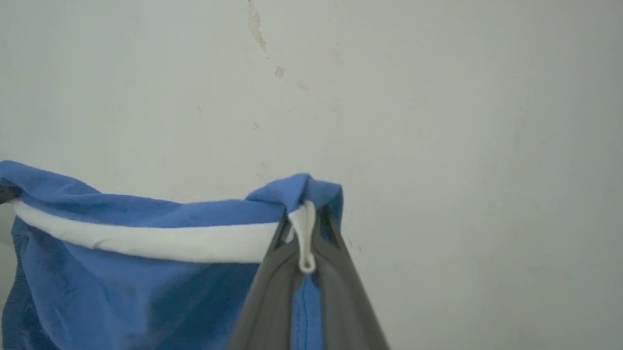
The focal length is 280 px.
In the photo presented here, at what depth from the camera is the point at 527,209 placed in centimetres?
35.8

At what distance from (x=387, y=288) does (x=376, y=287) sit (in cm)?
1.9

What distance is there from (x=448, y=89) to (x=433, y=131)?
55 millimetres

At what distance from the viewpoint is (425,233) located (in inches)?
16.70

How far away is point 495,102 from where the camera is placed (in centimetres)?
34.2

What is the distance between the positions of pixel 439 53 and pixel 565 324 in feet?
1.389

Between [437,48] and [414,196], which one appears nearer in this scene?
[437,48]

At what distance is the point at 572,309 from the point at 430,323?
0.658ft

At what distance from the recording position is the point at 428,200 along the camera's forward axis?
0.410 m

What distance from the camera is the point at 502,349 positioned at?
0.418 metres

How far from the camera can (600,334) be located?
0.353 meters

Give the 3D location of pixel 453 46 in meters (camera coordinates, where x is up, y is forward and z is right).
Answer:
(0.160, 0.351, 0.176)

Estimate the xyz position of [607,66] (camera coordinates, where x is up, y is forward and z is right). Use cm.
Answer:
(12.0, 29.5, 32.6)

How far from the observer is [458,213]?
39.6 cm

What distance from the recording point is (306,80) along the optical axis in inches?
17.51

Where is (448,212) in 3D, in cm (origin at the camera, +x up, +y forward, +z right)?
(-5.4, 40.1, 20.0)

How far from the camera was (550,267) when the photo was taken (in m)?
0.362

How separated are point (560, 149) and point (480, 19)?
183 mm

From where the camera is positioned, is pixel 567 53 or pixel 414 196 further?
pixel 414 196

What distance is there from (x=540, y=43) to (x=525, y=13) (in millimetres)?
41
